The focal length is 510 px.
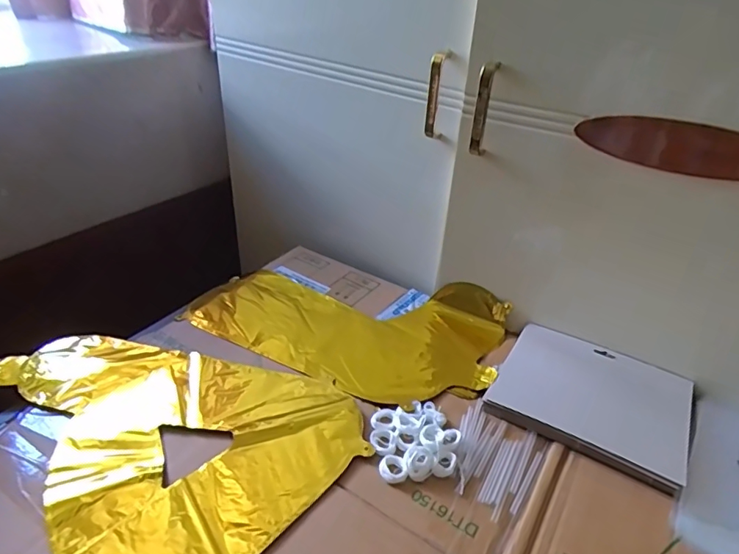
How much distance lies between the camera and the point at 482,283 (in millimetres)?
696

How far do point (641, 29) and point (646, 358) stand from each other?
31.31 inches

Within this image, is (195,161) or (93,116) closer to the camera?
(93,116)

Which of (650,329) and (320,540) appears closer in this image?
(320,540)

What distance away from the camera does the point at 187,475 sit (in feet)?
1.533

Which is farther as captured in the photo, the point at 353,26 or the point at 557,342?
the point at 353,26

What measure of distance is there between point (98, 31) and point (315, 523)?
114.8cm

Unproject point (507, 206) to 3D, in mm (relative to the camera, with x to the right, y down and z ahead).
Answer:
(180, -91, 658)

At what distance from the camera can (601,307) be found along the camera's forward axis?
67.0 centimetres

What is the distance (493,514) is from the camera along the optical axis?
0.455 meters

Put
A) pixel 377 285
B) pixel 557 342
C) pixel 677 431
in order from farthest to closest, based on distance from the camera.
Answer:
pixel 377 285, pixel 557 342, pixel 677 431

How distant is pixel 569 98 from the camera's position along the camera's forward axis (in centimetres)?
122.7

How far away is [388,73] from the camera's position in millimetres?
1327

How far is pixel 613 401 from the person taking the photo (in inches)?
22.47

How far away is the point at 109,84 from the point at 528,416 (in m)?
0.844

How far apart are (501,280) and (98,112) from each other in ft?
2.444

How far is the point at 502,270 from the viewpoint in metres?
0.687

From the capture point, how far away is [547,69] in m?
1.202

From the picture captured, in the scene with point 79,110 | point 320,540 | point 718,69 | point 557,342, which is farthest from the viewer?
point 718,69

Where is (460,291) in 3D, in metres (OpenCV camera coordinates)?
(0.132, 0.021, 0.729)

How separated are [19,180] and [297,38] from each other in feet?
2.058

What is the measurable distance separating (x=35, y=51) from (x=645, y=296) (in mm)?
1538

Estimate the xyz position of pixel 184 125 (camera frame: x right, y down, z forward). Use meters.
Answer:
(-0.394, -0.323, 1.080)
